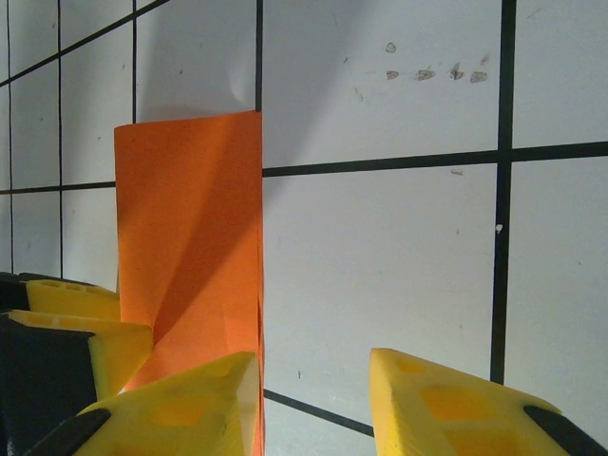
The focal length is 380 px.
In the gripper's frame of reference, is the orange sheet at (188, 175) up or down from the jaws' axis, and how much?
up by 0.6 inches
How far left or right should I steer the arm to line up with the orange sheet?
left by 2.4 inches
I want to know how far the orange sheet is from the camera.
7.4 inches
